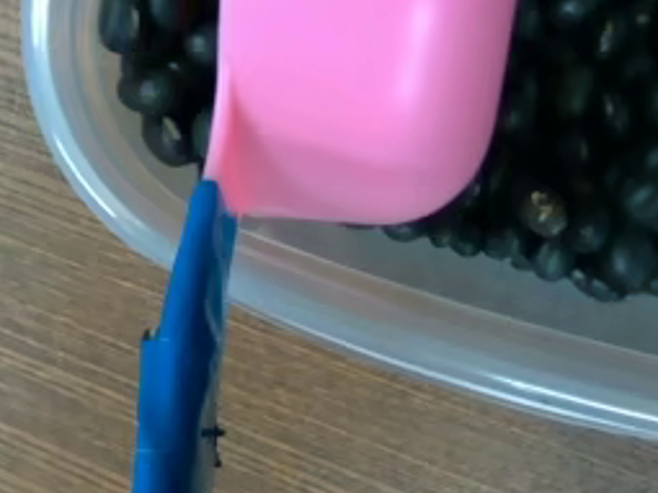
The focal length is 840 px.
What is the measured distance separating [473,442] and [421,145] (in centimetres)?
11.3

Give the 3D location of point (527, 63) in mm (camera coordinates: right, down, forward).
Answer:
(37, -35, 172)

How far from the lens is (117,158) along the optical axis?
0.124 m

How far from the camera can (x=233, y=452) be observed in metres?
0.209

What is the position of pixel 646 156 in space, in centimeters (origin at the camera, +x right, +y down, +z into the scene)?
(5.6, -1.6, 16.4)

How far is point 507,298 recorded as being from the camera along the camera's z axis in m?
0.169

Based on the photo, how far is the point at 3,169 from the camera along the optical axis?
196 millimetres

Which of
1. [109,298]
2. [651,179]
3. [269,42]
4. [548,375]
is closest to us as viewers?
[269,42]

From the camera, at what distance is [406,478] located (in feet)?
0.692

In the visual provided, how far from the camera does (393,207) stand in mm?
123

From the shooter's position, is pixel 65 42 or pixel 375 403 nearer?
pixel 65 42

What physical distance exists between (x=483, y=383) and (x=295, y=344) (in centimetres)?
7.9

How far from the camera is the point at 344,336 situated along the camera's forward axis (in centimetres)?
13.3

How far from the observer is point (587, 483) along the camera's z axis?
21.2cm

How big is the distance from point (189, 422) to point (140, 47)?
0.216 ft

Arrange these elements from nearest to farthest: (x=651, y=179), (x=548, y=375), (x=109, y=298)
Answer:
(x=548, y=375) → (x=651, y=179) → (x=109, y=298)

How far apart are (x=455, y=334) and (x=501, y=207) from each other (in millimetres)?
40

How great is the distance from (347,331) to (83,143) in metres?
0.050

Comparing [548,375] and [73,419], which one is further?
[73,419]

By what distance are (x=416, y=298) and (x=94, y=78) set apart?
0.197 ft

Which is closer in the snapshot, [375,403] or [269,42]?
[269,42]

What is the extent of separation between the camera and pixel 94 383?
0.674 ft

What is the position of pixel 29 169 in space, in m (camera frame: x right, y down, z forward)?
(-0.073, -0.019, 0.196)
